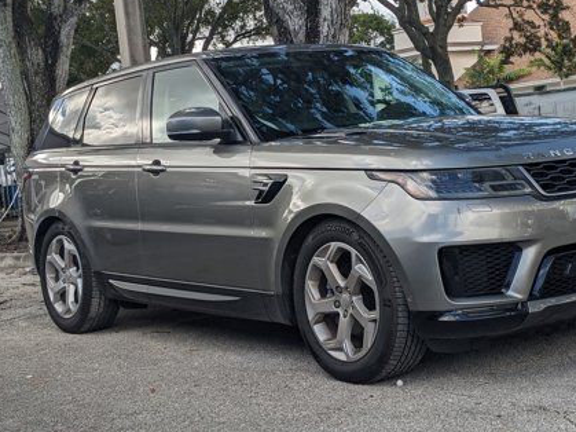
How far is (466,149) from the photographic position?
16.2ft

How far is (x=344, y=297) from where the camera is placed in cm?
525

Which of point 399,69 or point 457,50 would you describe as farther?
point 457,50

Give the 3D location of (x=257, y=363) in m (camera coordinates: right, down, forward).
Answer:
(-0.17, 0.86, 6.07)

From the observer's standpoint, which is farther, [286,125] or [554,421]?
[286,125]

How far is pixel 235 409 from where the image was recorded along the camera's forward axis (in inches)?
202

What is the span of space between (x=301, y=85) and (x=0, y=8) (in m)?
11.1

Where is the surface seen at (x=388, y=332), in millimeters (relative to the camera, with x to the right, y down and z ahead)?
(486, 563, 5013)

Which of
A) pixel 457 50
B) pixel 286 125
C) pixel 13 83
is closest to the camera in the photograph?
pixel 286 125

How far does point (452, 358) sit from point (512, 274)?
94 centimetres

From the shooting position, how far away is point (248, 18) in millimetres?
32035

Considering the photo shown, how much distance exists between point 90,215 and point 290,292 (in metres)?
2.18

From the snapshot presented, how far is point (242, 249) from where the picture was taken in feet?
19.1

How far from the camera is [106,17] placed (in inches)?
1251

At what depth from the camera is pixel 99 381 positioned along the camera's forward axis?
19.9 feet

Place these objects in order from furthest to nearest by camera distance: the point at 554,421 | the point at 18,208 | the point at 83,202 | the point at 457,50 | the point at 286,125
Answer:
the point at 457,50 → the point at 18,208 → the point at 83,202 → the point at 286,125 → the point at 554,421

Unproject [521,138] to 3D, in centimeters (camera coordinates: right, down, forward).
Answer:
(117, -39, 513)

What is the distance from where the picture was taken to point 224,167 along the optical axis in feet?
19.5

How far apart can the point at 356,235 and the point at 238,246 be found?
957mm

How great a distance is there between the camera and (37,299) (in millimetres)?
10053

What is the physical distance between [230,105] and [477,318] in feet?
6.86

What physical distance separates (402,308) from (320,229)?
652 millimetres
